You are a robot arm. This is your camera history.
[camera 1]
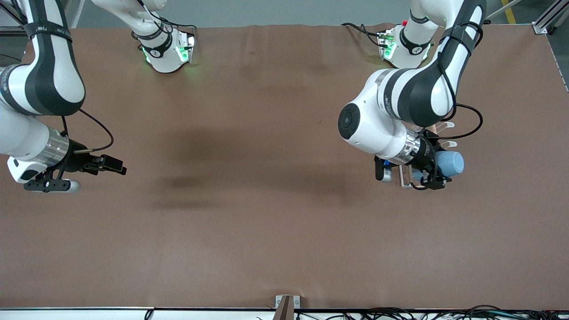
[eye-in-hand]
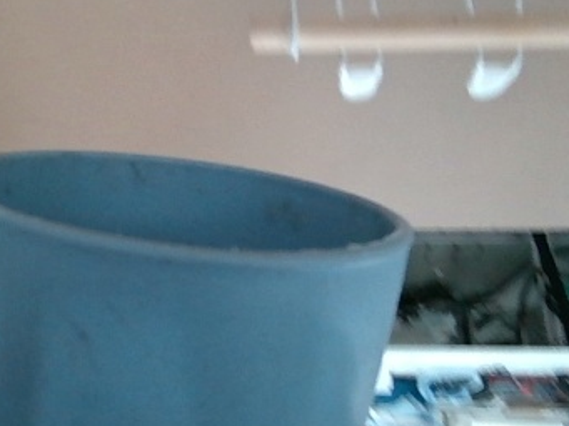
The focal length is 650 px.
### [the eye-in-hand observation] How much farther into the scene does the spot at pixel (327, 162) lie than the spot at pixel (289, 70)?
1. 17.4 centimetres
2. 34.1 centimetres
1.

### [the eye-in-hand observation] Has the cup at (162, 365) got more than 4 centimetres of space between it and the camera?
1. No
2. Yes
2.

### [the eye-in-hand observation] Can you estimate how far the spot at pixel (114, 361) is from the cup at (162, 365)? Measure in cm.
0.6 centimetres.

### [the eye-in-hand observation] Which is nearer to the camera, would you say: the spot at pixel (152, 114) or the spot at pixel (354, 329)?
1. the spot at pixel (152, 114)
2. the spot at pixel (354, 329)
2.

